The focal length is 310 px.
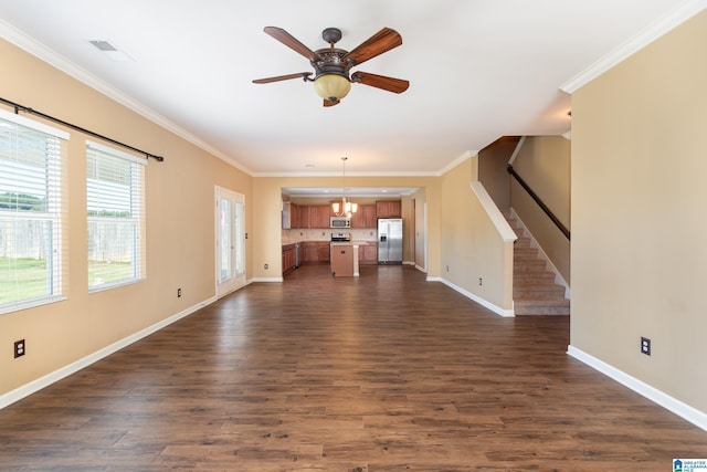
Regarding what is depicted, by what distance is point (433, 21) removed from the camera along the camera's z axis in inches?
81.0

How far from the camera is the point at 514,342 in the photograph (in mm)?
3359

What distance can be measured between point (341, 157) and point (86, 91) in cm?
369

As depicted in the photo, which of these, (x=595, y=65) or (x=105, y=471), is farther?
(x=595, y=65)

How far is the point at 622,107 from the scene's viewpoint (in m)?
2.42

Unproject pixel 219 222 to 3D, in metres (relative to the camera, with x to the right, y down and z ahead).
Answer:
(-2.37, -0.23, 5.47)

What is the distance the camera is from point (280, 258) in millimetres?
7375

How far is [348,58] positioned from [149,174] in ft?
9.49

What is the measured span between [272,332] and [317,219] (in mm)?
7501

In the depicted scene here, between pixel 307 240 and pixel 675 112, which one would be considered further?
pixel 307 240

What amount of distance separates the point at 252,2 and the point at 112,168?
232 cm

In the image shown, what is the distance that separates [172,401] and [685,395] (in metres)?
3.40

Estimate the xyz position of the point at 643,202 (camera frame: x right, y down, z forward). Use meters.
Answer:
(2.10, -0.24, 2.25)

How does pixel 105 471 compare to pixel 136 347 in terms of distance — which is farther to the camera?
pixel 136 347

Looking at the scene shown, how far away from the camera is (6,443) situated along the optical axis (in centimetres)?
174

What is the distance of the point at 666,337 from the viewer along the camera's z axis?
2088 mm

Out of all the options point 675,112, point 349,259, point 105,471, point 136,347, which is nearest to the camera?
point 105,471

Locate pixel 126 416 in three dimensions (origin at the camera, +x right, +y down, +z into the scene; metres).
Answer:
(-1.48, 1.17, 2.02)

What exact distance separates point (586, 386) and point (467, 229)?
3.53 meters

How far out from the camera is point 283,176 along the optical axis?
23.7ft

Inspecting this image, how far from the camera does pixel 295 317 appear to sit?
4.31m

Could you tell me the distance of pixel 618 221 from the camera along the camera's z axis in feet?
8.06

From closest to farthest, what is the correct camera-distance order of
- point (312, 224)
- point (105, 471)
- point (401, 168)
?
point (105, 471) < point (401, 168) < point (312, 224)
